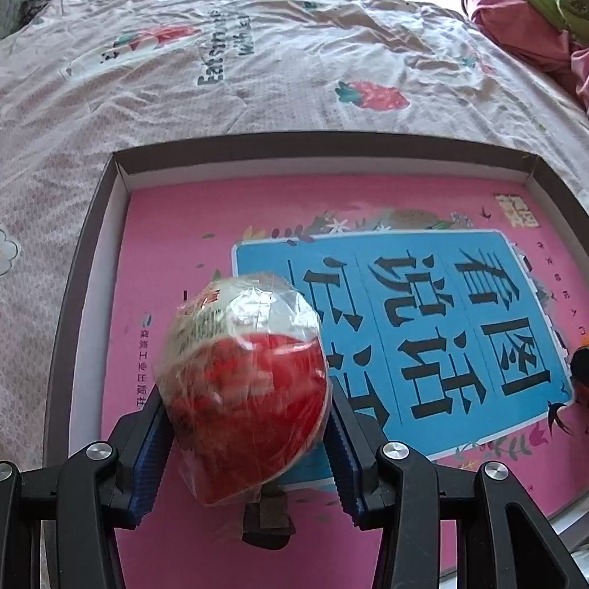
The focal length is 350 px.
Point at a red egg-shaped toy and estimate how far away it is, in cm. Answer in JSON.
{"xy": [242, 376], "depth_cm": 8.2}
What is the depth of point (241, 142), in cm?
18.1
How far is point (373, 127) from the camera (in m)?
0.237
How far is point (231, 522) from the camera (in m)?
0.104
